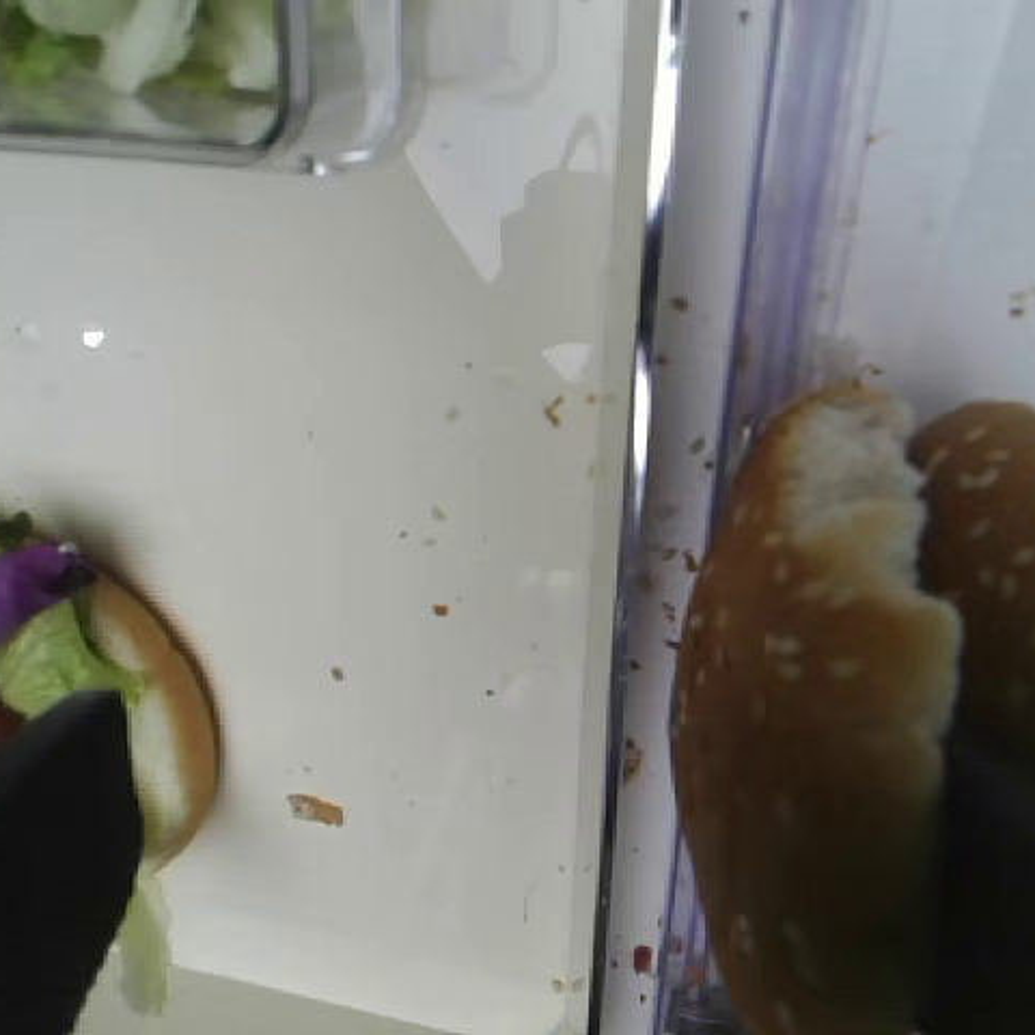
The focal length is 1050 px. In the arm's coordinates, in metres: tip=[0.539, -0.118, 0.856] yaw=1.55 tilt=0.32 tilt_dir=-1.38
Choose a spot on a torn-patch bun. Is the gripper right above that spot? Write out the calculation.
Torn-patch bun: pixel (818, 656)
Going straight down, the gripper lands at: (630, 480)
Offset right in the image ≈ 0.033 m
Offset up in the image ≈ 0.019 m, ignoring height (the point only appears below the landing spot because of the viewpoint)
Image right, in the arm's axes = (cos(yaw), sin(yaw)) = (cos(1.55), sin(1.55)) = (0.021, 1.000)
Image up, in the arm's axes = (-sin(yaw), cos(yaw)) = (-1.000, 0.021)
Move = offset right × image right + offset up × image up = 0.033 × (0.021, 1.000) + 0.019 × (-1.000, 0.021) = (-0.018, 0.033) m
Target = tip + move = (0.539, -0.118) + (-0.018, 0.033) = (0.521, -0.085) m
Distance to move = √((-0.018)² + 0.033²) = 0.038 m
Lined up (within 0.02 m)? 0.038 ≥ 0.02, so no
